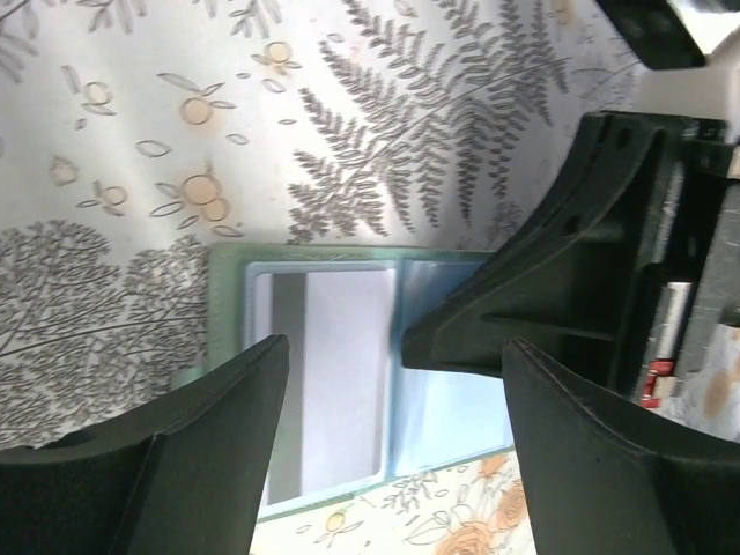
(1) The spot at pixel <399, 46> and the spot at pixel <590, 461>: which is further from the camera?
Solution: The spot at pixel <399, 46> is farther.
(2) is the spot at pixel <488, 453> further away than 390 mm from cam
Solution: nope
(3) Identify the one closer to the camera: the spot at pixel <453, 165> or the spot at pixel <56, 337>.
Solution: Looks like the spot at pixel <56, 337>.
(4) How far into the scene is the spot at pixel <615, 498>, counting from the camera?
Solution: Roughly 70 mm.
